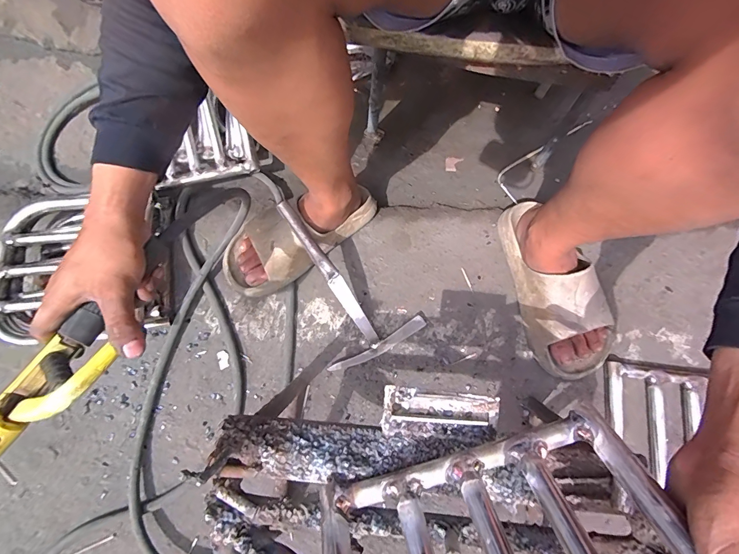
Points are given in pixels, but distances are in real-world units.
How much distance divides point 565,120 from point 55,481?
102.0 cm

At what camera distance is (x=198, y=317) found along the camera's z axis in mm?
624

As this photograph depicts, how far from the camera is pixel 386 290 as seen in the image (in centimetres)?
62.4

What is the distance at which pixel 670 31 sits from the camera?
217 mm

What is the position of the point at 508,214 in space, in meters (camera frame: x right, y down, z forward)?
(0.245, -0.110, 0.629)

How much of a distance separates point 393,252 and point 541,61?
1.149 ft

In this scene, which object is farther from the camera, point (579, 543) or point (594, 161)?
point (594, 161)

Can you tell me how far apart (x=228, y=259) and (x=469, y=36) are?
1.573 ft

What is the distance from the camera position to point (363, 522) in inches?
12.28

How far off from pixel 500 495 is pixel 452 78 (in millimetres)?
803

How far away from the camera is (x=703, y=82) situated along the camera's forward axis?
194 mm

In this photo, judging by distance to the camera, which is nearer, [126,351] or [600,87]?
[126,351]

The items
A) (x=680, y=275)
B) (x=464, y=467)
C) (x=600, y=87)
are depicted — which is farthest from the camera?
(x=680, y=275)

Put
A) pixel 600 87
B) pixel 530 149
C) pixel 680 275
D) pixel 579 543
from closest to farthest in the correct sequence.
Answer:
pixel 579 543 → pixel 600 87 → pixel 680 275 → pixel 530 149

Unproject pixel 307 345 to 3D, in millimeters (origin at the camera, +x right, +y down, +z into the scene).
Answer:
(-105, 116, 602)

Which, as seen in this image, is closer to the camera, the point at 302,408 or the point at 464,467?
the point at 464,467

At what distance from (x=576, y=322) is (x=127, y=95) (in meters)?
0.608

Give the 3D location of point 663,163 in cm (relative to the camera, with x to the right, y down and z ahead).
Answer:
(20.1, -7.7, 24.3)

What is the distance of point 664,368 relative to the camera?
55.2 centimetres

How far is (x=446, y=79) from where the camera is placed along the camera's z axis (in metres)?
0.798

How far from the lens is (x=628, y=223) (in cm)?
33.9

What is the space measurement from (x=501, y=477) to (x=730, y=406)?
0.171 m

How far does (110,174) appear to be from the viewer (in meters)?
0.326
